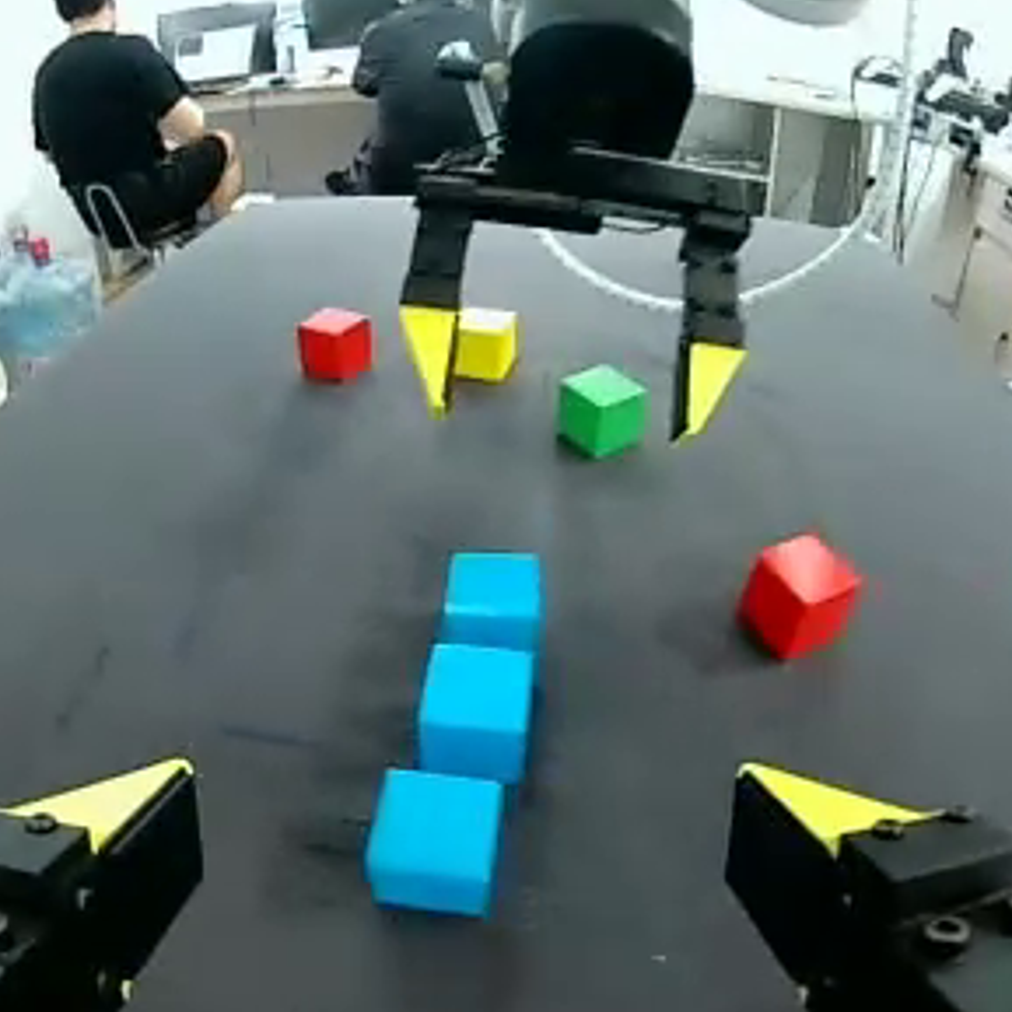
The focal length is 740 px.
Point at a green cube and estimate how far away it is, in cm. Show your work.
Position in the image: (604, 404)
Opposite edges: (604, 365), (604, 456)
Apparent size = 456 − 365 = 91 px
True size ≈ 4.5 cm
Depth = focal length × true size ÷ apparent size = 740 × 4.5 ÷ 91 = 36.6 cm
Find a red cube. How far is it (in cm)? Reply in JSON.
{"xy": [796, 604], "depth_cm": 23.7}
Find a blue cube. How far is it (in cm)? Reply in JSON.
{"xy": [432, 856], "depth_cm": 17.0}
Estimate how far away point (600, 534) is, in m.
0.310
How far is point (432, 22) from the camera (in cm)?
163.1
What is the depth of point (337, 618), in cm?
27.4
